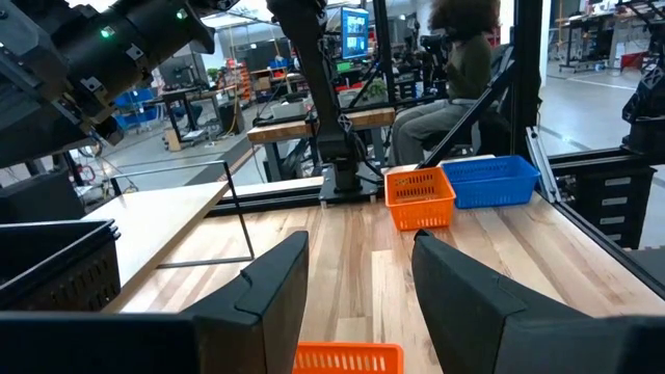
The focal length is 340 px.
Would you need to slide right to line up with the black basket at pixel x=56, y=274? no
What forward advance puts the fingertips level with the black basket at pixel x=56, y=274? 10.1 cm
